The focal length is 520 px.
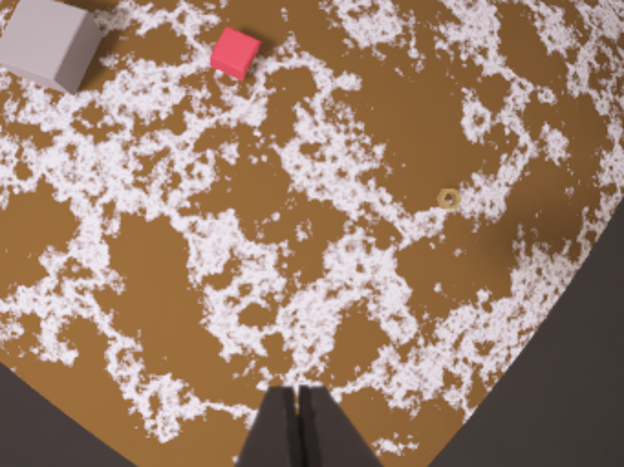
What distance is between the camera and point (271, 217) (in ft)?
0.999

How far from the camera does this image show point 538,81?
334mm

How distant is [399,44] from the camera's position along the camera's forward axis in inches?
12.40

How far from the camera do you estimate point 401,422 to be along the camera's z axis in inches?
12.78

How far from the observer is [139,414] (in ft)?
0.965

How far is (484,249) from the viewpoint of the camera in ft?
1.082

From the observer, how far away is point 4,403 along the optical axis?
1075mm
